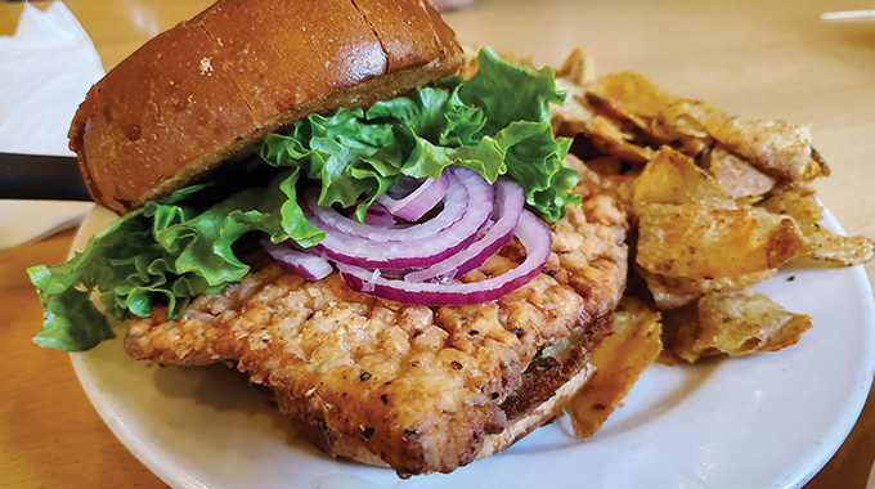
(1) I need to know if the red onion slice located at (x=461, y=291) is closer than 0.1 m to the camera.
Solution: No
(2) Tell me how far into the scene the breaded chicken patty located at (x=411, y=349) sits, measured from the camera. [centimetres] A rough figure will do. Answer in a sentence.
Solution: The breaded chicken patty located at (x=411, y=349) lies at roughly 21 cm from the camera.
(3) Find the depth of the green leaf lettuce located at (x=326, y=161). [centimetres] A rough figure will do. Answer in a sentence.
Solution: The green leaf lettuce located at (x=326, y=161) lies at roughly 22 cm from the camera.
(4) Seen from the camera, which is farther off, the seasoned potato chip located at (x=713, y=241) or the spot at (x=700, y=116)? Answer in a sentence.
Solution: Checking the seasoned potato chip located at (x=713, y=241) against the spot at (x=700, y=116), the farther from the camera turns out to be the spot at (x=700, y=116).
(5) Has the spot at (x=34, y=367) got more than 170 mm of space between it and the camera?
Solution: Yes
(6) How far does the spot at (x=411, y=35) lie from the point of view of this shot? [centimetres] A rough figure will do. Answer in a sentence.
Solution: The distance between the lens and the spot at (x=411, y=35) is 23 cm.
